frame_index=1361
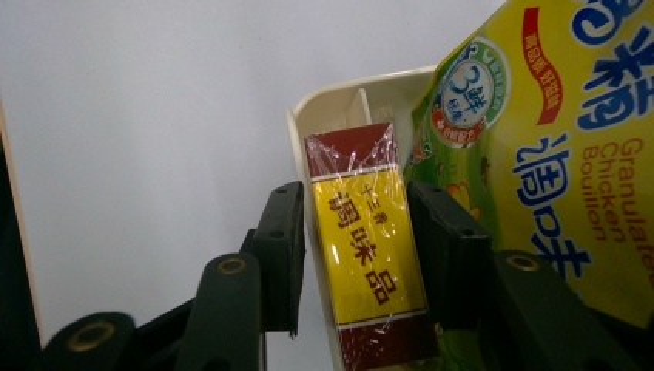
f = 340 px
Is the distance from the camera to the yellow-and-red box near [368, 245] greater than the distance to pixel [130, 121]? Nope.
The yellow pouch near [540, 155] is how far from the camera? 8.9 centimetres.
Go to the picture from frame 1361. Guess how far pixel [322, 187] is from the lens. 9.0 centimetres.
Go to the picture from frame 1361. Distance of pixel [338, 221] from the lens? 8.8 centimetres.
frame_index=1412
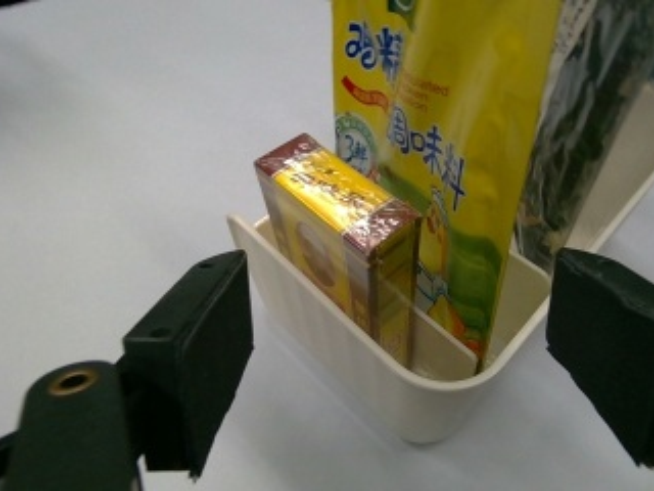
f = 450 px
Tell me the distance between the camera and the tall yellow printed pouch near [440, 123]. 13.9 centimetres.
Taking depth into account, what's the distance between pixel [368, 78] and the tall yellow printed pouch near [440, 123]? 6.7 centimetres.
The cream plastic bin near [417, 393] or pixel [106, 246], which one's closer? The cream plastic bin near [417, 393].
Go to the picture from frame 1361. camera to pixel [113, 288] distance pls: 19.0 centimetres.
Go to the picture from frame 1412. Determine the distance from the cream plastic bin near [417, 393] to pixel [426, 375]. 6.6 centimetres.
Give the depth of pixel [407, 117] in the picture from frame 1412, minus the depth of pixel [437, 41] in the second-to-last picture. -7.1 centimetres.
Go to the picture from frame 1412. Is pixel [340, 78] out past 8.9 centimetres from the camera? Yep.
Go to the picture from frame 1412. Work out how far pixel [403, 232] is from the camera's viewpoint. 14.6 centimetres.
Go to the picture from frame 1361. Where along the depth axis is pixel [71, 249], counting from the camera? 18.9 centimetres.
